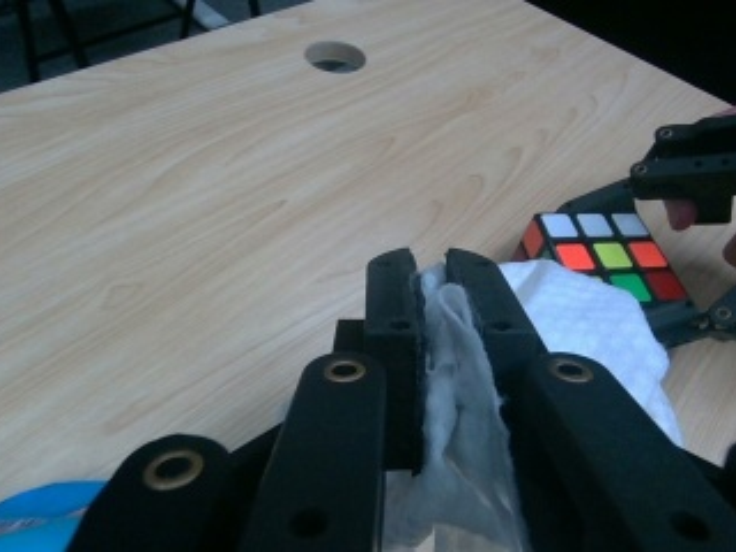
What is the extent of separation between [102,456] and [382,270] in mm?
163

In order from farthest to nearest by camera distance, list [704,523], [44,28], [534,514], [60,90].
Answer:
[44,28] → [60,90] → [534,514] → [704,523]

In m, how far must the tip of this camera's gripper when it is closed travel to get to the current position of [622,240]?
0.155

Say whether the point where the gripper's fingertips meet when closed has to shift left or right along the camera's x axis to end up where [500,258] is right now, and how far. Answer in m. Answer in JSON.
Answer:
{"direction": "right", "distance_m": 0.064}

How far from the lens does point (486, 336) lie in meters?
0.078

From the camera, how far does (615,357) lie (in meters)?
0.093

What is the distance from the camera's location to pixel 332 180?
31.4cm

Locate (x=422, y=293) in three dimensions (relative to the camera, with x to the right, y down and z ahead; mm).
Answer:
(11, 3, 99)

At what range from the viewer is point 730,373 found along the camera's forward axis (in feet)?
0.841

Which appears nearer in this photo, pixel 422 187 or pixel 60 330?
pixel 60 330

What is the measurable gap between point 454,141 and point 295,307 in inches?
7.06

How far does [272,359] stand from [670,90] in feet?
1.413

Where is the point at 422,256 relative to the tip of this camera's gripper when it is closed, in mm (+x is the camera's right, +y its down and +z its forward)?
(18, -19, 170)

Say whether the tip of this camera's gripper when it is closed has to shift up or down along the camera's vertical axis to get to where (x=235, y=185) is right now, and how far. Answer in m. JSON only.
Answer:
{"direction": "up", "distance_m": 0.062}

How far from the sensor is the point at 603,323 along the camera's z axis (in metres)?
0.096

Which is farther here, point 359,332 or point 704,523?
point 359,332

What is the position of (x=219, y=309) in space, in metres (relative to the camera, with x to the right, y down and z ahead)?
(-0.073, 0.016, 0.248)

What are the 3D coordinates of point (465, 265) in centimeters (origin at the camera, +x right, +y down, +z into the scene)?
(2.0, -0.2, 10.3)

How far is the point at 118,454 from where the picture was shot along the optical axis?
201 mm

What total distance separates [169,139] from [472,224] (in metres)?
0.199

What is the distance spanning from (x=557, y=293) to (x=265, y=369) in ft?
0.530

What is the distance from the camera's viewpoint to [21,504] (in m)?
0.160

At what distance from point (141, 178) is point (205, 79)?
0.112 m

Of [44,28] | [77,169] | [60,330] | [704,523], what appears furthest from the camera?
[44,28]

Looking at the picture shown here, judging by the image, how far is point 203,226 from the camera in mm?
279

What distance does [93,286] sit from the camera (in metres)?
0.248

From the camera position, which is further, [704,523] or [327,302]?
[327,302]
